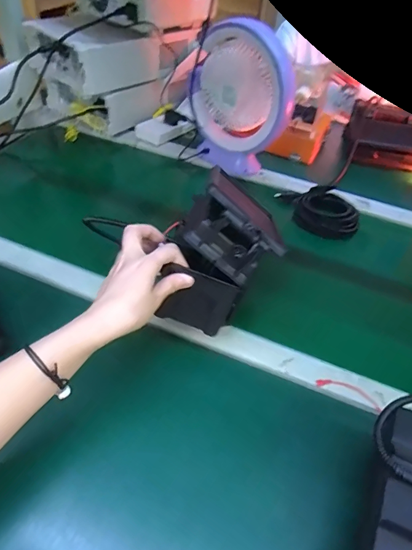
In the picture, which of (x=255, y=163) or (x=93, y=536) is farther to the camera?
(x=255, y=163)

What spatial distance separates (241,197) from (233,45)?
1.183ft

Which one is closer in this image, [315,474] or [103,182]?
[315,474]

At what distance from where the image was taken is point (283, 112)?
756mm

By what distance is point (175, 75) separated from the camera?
91.2 cm

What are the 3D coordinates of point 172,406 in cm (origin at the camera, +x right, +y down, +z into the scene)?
(-3.8, 14.8, 45.1)

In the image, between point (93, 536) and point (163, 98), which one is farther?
point (163, 98)

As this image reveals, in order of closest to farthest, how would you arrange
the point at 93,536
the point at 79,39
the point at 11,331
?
the point at 93,536, the point at 11,331, the point at 79,39

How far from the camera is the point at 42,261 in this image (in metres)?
0.613

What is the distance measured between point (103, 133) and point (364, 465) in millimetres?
820

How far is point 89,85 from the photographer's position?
0.805 m

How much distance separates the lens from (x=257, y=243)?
16.37 inches

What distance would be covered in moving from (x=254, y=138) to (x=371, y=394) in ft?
1.756

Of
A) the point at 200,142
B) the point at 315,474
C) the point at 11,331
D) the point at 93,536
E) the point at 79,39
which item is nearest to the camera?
the point at 93,536

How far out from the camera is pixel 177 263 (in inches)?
17.76

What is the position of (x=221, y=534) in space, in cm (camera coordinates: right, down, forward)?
(1.5, 25.1, 38.8)

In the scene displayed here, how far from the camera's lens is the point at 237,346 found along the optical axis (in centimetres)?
51.8

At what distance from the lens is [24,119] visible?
95.8 cm

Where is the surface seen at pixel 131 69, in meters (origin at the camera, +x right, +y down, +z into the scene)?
(-0.157, -0.435, 0.850)

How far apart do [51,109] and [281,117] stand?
0.565m

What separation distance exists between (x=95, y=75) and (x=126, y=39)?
9.4 cm

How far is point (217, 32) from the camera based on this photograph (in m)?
0.727

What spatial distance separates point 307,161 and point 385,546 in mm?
765
